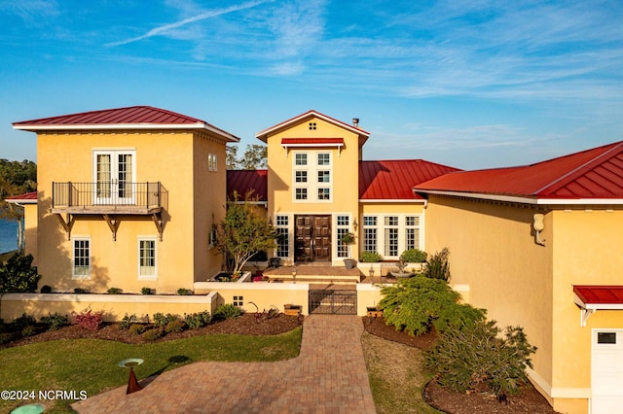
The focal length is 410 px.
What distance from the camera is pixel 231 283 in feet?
50.3

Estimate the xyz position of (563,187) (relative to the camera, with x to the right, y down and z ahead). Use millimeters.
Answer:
(5269, -418, 8508)

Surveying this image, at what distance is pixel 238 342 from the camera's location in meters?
12.7

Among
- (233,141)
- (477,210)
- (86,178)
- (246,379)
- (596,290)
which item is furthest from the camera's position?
(233,141)

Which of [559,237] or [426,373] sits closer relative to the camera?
[559,237]

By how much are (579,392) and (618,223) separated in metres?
3.74

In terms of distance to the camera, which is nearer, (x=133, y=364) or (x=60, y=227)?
(x=133, y=364)

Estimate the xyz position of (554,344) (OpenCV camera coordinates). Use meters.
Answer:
(5.19, 2.94, 8.68)

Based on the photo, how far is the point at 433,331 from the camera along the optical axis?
1370 centimetres

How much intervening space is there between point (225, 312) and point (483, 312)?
28.7ft

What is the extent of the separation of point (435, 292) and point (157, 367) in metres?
8.57

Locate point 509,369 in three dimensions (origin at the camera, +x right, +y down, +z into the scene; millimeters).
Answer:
(4437, 3652, 9102)

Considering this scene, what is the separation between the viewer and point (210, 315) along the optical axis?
47.1ft

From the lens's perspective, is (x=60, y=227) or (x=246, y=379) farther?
(x=60, y=227)

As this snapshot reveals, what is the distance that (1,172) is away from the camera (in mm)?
33531

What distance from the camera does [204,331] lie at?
13555 mm

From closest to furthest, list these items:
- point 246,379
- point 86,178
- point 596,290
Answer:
point 596,290 < point 246,379 < point 86,178

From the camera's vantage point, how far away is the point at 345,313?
15188 mm

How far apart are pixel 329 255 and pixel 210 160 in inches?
304

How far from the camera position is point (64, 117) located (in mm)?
16016

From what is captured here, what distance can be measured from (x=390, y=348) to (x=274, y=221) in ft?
33.5

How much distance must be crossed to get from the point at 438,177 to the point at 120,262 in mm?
16733

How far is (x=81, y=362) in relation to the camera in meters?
11.3
